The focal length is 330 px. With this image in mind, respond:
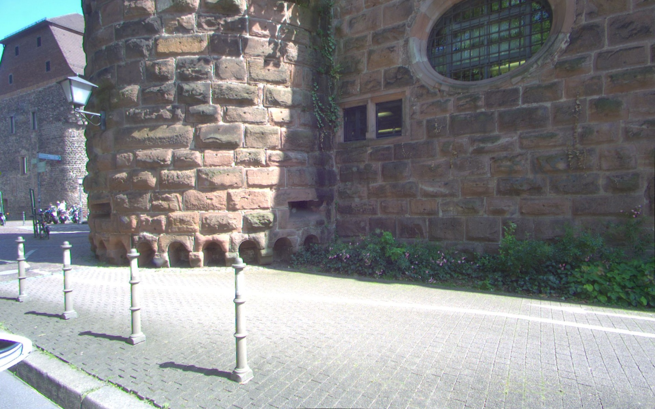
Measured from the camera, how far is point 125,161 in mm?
6943

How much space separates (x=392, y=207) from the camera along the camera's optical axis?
739 centimetres

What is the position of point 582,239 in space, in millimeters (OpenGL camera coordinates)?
(4087, -435, -5367)

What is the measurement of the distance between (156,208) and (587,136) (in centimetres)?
799

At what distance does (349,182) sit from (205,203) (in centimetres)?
323

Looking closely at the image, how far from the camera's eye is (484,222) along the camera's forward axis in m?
6.43

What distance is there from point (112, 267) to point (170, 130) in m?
3.06

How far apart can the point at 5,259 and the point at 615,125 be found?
13226 millimetres

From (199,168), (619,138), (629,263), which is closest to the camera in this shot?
(629,263)

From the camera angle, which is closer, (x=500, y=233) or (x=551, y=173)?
(x=551, y=173)

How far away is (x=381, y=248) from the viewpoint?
253 inches

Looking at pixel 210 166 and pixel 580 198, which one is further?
pixel 210 166

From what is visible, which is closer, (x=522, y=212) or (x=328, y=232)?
(x=522, y=212)

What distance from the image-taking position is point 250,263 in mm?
7277

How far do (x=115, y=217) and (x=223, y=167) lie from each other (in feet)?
8.68

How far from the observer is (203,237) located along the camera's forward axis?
674cm

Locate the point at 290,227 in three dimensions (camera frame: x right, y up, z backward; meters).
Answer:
(-0.82, -0.36, -7.31)

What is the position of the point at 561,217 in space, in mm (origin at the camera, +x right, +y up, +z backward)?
(4059, -116, -5829)

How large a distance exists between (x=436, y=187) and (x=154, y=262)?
621 cm

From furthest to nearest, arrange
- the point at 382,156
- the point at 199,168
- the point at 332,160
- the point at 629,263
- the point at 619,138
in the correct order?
the point at 332,160, the point at 382,156, the point at 199,168, the point at 619,138, the point at 629,263

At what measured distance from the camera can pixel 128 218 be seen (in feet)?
22.9

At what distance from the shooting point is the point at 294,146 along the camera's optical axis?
7307 millimetres

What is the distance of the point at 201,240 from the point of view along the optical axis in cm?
674
